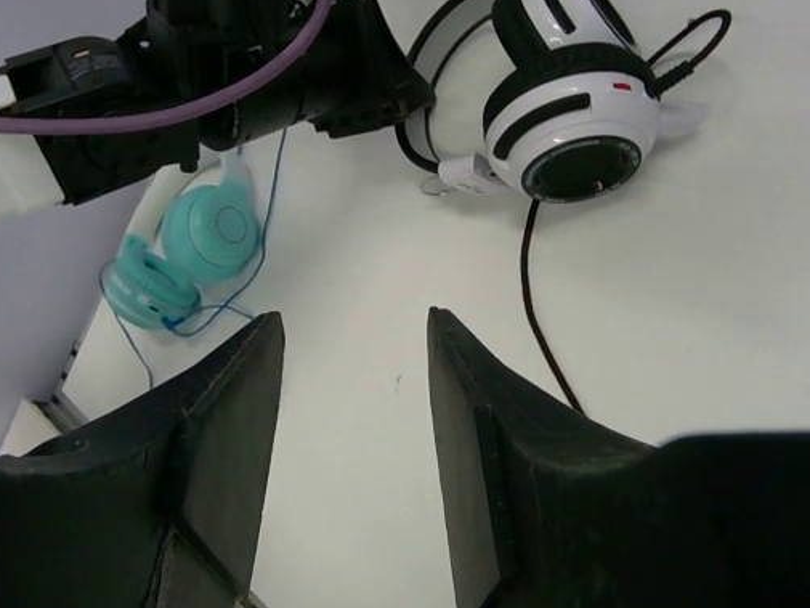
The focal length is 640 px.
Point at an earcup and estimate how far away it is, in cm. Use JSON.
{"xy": [151, 292], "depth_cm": 55.2}
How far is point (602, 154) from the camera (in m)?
0.323
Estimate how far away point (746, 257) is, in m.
0.329
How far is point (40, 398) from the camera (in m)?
0.753
